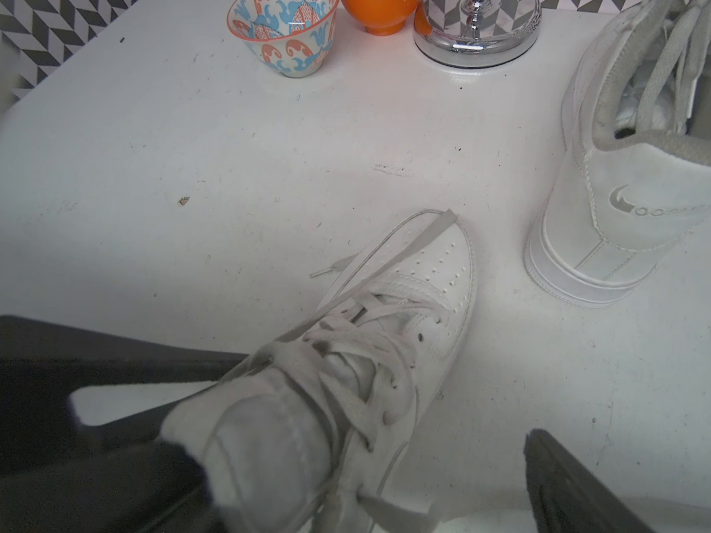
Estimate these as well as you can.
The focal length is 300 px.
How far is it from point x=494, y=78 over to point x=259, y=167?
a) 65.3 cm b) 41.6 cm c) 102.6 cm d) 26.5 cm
d)
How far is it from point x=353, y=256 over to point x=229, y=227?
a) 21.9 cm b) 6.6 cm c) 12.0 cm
c)
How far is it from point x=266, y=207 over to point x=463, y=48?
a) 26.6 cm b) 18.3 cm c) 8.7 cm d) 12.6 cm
a)
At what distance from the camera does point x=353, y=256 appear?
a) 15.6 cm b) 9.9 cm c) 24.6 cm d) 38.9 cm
c)
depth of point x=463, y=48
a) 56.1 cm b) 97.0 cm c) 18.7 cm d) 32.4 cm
d)
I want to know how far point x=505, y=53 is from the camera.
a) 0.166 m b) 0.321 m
b)
